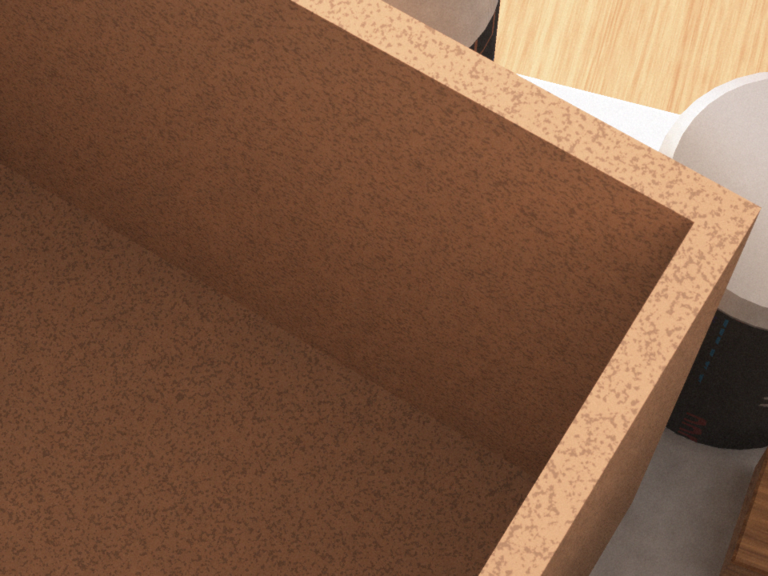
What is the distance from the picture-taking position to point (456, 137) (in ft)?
1.376

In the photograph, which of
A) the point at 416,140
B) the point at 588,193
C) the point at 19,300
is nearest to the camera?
the point at 588,193

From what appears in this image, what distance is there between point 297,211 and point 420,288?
0.122ft

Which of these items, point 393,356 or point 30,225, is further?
point 30,225

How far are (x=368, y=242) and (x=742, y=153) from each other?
100 mm

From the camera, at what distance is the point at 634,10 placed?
1468 millimetres

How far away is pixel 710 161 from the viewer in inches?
20.30

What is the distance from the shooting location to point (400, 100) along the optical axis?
0.420 meters

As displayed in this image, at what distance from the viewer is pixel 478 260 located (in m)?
0.472

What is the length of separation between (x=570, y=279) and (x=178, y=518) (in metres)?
0.188

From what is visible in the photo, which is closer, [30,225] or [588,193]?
[588,193]

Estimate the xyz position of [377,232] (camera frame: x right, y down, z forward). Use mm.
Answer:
(-2, -14, 495)

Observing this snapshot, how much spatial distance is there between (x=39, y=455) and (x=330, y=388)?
89 millimetres

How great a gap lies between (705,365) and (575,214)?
136 millimetres

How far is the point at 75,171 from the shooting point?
59.5 cm

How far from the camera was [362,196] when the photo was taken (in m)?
0.479

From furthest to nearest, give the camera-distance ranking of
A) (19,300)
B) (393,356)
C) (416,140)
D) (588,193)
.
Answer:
(19,300), (393,356), (416,140), (588,193)

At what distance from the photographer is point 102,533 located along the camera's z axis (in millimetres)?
590

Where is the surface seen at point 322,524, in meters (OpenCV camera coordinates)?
(-0.018, 0.070, 0.591)

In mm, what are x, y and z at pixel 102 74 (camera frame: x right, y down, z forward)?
(-72, -54, 510)

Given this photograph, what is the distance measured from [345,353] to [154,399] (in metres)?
0.060

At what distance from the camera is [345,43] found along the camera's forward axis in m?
0.411

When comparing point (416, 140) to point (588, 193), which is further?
point (416, 140)
